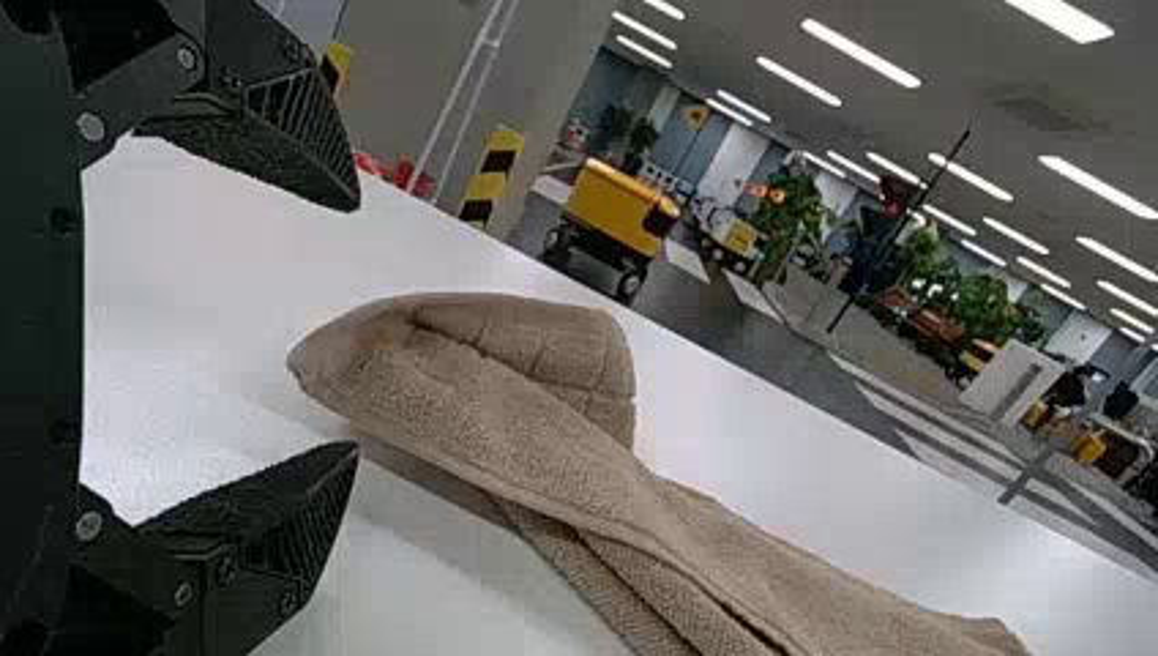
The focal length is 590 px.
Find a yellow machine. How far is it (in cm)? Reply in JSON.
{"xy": [621, 217], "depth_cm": 399.9}
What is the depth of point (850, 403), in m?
4.694
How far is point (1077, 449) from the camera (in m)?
7.209
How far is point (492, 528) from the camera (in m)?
0.241
